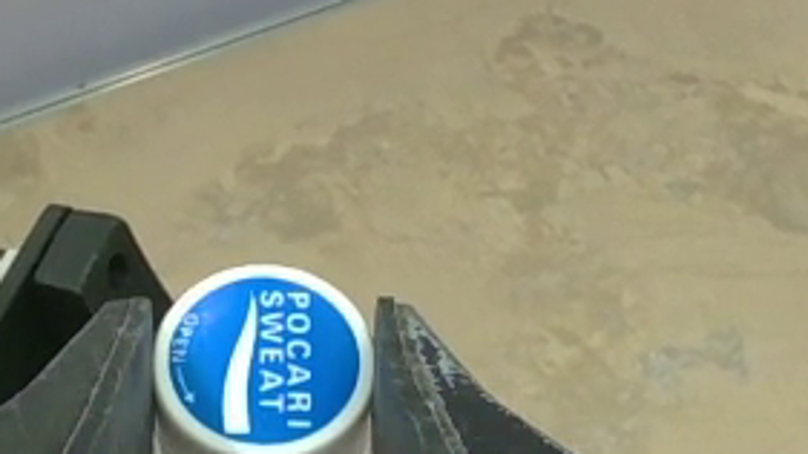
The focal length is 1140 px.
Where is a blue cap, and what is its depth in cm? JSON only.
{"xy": [260, 357], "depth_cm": 13.4}
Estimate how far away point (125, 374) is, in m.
0.116
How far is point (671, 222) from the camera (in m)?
0.631
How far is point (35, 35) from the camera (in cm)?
78.3
